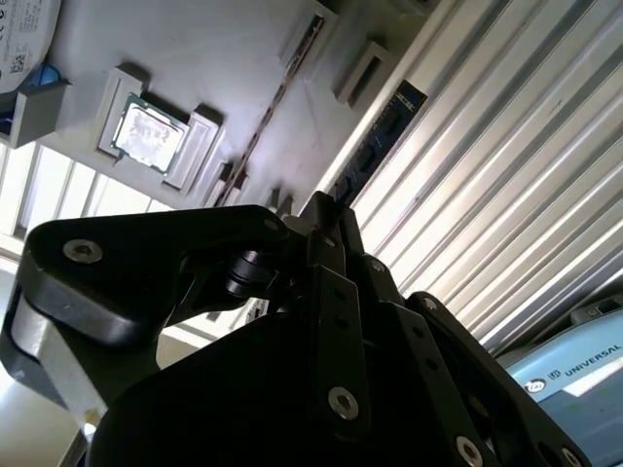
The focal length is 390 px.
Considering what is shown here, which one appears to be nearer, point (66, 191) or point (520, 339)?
point (66, 191)

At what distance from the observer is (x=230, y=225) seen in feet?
0.330

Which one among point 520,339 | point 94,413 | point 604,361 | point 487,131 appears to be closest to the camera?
point 94,413

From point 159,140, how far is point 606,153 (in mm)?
289

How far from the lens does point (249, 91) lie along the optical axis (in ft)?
0.746

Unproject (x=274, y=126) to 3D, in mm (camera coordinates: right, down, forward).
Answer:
(-22, -66, 238)

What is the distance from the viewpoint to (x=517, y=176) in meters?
0.263

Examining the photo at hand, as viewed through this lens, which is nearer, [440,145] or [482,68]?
[482,68]

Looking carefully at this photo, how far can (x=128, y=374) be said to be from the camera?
6.7cm

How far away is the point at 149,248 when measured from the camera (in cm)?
8.1

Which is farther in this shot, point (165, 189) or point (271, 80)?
point (165, 189)

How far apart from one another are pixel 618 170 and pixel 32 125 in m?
0.367

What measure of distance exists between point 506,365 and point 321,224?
0.270m

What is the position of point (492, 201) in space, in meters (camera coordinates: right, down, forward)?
(0.129, -0.022, 0.272)

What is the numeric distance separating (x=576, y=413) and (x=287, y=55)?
38.4 centimetres

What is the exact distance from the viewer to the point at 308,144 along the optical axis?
0.245m

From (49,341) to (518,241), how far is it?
0.301 meters

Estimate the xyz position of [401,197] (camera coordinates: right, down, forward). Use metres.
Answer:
(0.064, -0.025, 0.270)

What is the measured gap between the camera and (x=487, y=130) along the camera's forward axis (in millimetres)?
246

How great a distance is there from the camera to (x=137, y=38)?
21.2 centimetres

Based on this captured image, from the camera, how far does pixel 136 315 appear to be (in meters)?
0.067

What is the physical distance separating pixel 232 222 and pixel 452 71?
0.189m

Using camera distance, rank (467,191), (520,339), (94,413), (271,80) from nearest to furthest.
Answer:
(94,413)
(271,80)
(467,191)
(520,339)
